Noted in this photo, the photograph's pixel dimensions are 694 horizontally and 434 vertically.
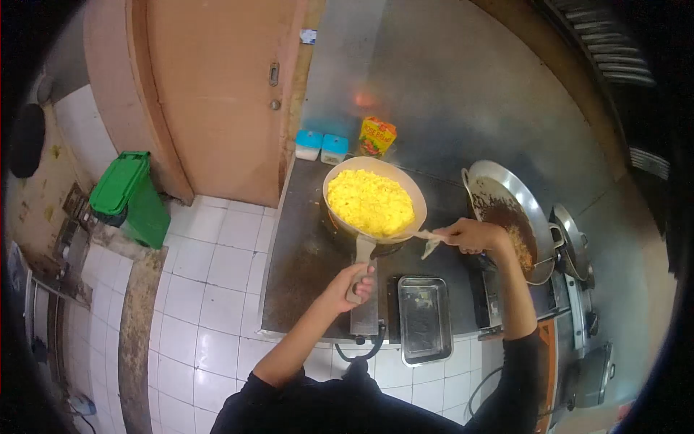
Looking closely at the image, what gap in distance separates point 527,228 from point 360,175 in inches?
31.75

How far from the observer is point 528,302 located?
0.819ft

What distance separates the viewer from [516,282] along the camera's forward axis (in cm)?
25.9

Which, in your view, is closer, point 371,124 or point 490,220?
point 490,220

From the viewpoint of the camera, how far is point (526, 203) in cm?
74.8

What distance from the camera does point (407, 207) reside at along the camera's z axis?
0.682 meters

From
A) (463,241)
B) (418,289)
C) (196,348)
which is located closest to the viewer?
(463,241)

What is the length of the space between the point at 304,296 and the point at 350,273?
268mm

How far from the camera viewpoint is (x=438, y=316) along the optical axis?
2.307 feet

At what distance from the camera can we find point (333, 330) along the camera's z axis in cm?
62.4

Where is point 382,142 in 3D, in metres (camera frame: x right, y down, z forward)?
(0.149, -0.312, 0.827)

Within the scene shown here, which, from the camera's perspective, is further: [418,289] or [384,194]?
[418,289]

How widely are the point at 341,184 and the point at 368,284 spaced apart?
31.8cm

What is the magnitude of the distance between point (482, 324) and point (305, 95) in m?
1.185

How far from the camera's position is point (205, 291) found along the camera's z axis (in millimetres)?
1253

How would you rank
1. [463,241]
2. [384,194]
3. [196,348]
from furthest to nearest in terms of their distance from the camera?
[196,348], [384,194], [463,241]

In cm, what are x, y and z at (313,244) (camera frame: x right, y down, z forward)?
(-10.3, 7.5, 73.0)

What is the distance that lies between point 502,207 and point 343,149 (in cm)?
71.5

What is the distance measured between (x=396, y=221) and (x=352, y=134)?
0.447 m

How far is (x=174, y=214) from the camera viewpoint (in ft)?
4.670

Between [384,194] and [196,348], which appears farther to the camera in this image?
[196,348]

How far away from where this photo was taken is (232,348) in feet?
3.655

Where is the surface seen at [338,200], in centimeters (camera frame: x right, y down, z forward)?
(-1.6, -6.0, 61.3)
